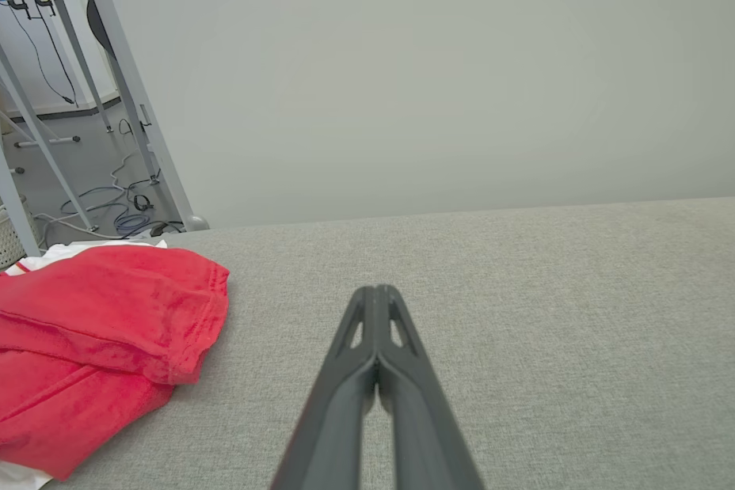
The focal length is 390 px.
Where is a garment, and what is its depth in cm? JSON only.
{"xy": [93, 329], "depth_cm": 24.6}
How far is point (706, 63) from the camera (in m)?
0.513
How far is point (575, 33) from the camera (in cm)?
50.8
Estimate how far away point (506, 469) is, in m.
0.215
